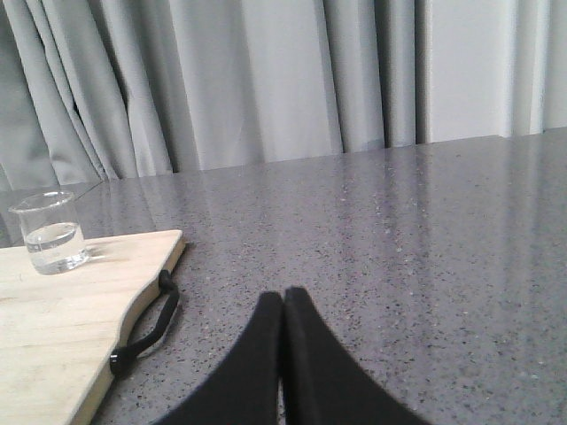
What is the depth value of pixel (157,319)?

0.323 m.

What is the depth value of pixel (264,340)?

0.087 m.

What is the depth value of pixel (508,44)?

0.680 m.

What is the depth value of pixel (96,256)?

0.402 m.

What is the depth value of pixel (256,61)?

0.720 m.

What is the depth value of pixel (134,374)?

0.266 m.

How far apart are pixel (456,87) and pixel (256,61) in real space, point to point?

0.332 m.

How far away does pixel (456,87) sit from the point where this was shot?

0.717 m.

